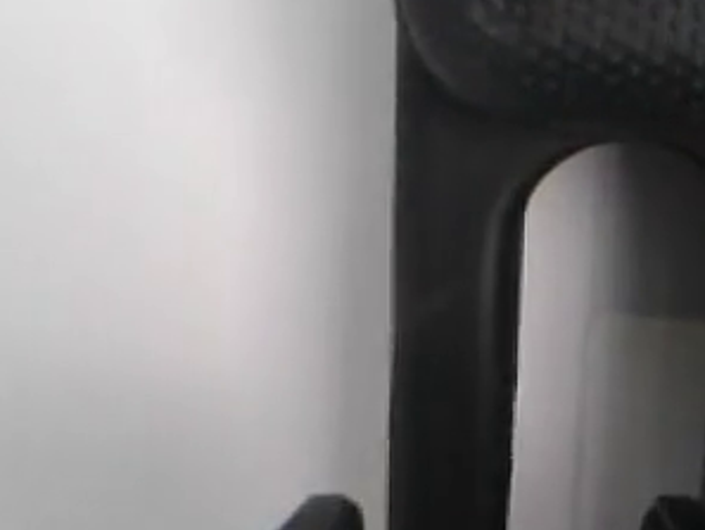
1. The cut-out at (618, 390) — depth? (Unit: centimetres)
The camera is 16 cm from the cut-out at (618, 390).
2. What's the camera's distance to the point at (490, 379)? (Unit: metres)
It's about 0.12 m away.
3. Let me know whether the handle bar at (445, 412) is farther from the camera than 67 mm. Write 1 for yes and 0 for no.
1
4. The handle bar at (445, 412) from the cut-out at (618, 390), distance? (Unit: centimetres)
About 5 cm apart.
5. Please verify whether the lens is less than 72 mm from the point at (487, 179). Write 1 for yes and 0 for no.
0
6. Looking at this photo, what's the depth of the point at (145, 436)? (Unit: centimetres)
I'd estimate 18 cm.
